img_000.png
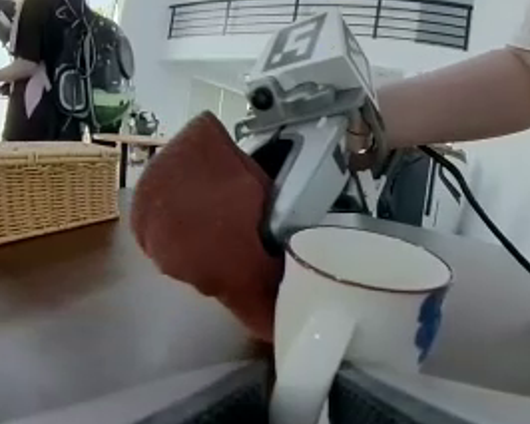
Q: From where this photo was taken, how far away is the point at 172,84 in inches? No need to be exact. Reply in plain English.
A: It's roughly 263 in from the lens.
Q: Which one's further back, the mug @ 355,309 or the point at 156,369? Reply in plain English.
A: It would be the point at 156,369.
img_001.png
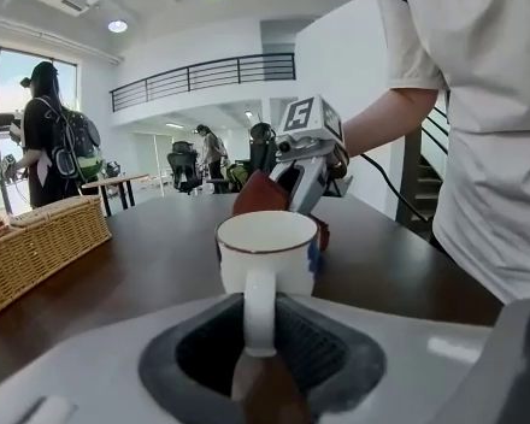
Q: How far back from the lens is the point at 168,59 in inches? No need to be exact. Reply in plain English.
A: That's 156 in.
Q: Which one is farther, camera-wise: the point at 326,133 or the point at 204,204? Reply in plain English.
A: The point at 204,204 lies farther out.
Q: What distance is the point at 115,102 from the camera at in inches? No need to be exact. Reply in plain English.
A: Its depth is about 176 in.
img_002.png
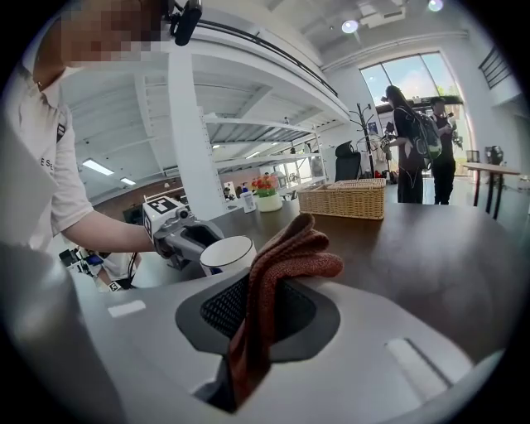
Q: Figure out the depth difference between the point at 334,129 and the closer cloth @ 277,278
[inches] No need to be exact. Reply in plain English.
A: Approximately 167 in.
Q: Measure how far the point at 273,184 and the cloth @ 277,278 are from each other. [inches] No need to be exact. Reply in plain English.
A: About 21 in, straight-line.
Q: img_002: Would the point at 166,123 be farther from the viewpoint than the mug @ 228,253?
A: Yes.
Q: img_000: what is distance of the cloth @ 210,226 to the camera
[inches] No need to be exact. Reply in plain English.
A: Around 6 in.
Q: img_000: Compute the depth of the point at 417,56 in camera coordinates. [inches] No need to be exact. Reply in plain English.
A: I'd say 163 in.
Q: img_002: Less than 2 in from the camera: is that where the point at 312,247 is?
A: No.
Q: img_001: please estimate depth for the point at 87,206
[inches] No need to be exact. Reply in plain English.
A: It's 11 in away.
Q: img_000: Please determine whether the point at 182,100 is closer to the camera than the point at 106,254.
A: No.
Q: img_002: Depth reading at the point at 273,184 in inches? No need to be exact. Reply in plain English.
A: 23 in or so.
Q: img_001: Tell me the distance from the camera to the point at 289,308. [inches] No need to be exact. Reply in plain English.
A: The point at 289,308 sits about 3 in away.
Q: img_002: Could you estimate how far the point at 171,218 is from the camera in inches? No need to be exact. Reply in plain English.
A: That's 9 in.
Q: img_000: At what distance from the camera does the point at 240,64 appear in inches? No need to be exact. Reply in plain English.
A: Depth: 234 in.
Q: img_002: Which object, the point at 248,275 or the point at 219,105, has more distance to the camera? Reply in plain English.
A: Probably the point at 219,105.
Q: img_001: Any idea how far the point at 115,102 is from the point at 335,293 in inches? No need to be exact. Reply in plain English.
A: Roughly 304 in in a straight line.
